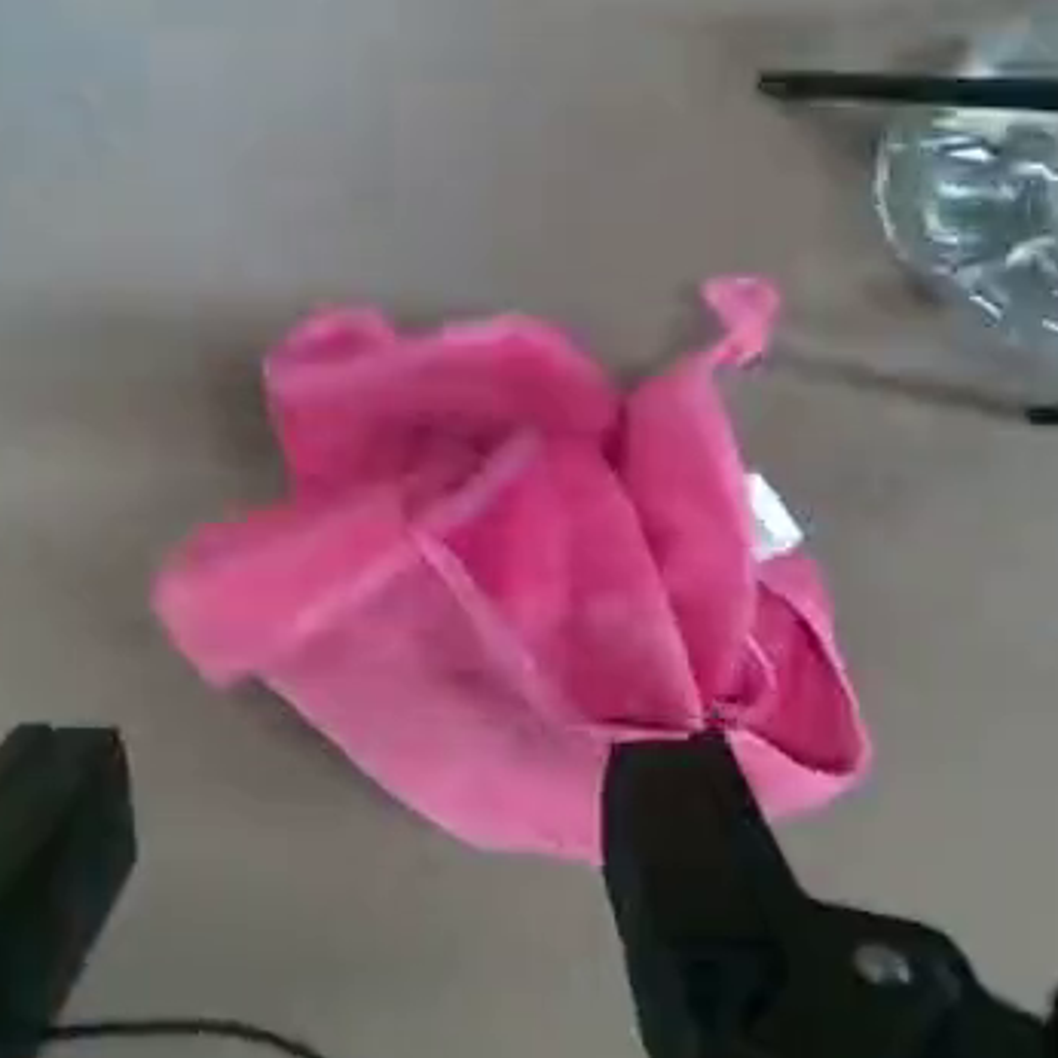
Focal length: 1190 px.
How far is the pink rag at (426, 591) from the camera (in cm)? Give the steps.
True size ≈ 12.3 cm
Endpoints: (180, 641), (749, 526)
Size in pixels = √((749 - 180)² + (641 - 526)²) = 581 px
Distance = focal length · true size / size in pixels = 1190 · 12.3 / 581 = 25.2 cm
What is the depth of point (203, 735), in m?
0.291
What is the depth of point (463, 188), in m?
0.276
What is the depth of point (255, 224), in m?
0.271
